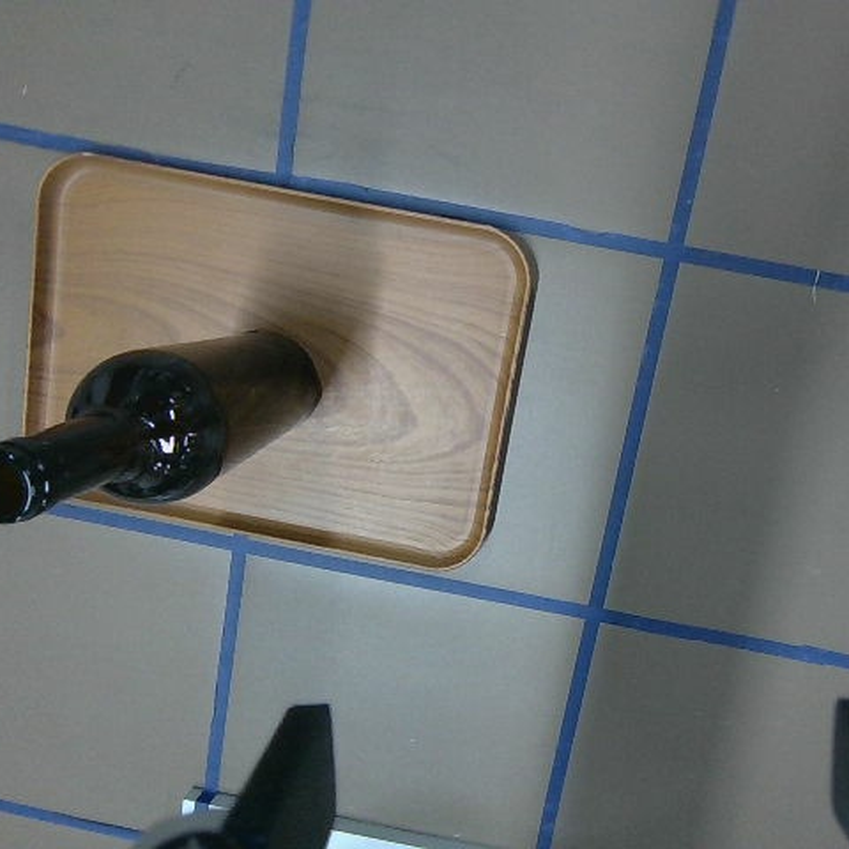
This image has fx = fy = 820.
<question>Along the viewing direction, how far away is the tray at (405,305)? I need it in inches. Just the number.</question>
<answer>20.0</answer>
<question>Should the hand be moved left or right to match up with the tray at (405,305)?</question>
<answer>left</answer>
<question>how far up or down should you move the gripper, in its own frame, to line up on the tray at (405,305)? I need it in inches. Just the number. Use signs: + is down.</question>
<answer>-3.8</answer>
